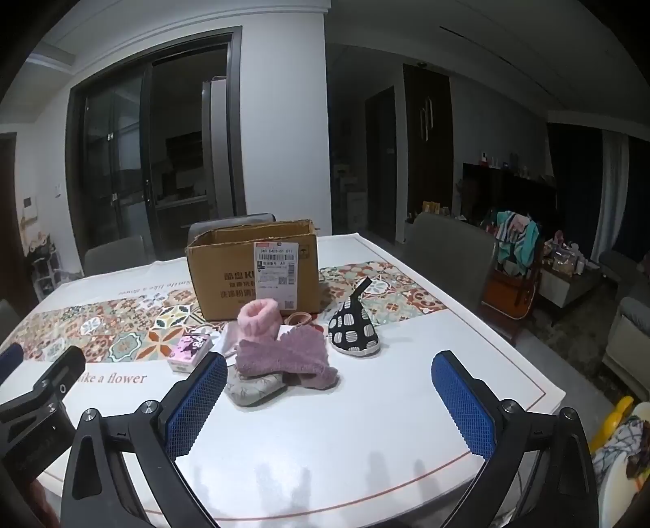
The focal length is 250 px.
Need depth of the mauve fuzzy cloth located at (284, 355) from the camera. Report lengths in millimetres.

About 301 mm

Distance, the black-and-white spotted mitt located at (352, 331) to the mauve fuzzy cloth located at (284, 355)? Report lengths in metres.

About 0.102 m

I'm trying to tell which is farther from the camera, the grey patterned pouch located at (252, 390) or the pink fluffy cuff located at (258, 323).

The pink fluffy cuff

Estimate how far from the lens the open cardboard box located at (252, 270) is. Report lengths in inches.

About 16.2 in

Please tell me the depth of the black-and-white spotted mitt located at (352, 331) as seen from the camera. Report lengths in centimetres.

About 34.8 cm

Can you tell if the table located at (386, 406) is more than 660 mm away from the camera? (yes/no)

No

